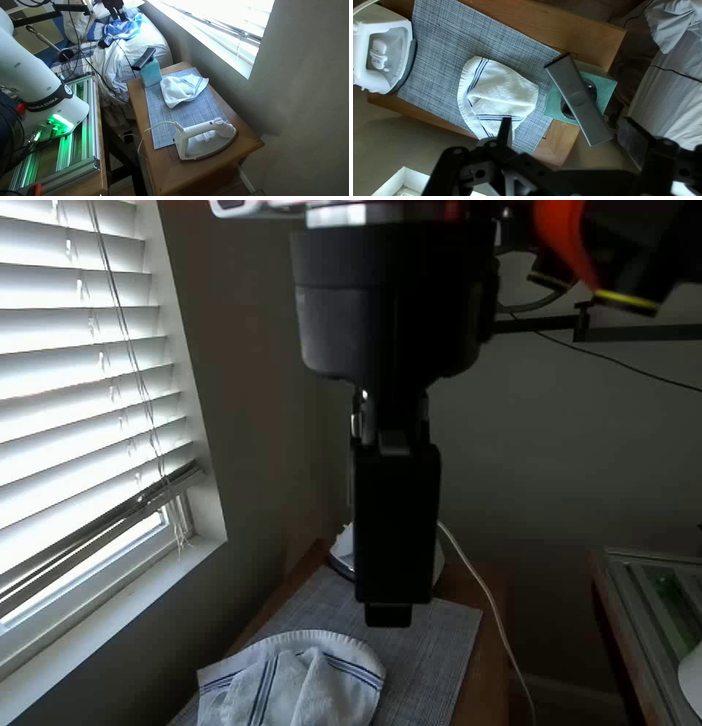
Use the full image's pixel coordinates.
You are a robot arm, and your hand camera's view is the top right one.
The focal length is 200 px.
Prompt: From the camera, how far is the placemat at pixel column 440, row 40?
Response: about 53 centimeters

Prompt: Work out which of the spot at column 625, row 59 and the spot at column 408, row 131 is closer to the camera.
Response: the spot at column 408, row 131

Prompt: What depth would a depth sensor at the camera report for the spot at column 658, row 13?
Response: about 63 centimeters

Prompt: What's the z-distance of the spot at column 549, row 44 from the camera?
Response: about 49 centimeters

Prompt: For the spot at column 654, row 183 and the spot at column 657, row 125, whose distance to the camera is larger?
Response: the spot at column 657, row 125

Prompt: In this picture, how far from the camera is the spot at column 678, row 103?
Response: about 64 centimeters

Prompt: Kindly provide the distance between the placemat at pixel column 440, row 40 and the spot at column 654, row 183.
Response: about 56 centimeters

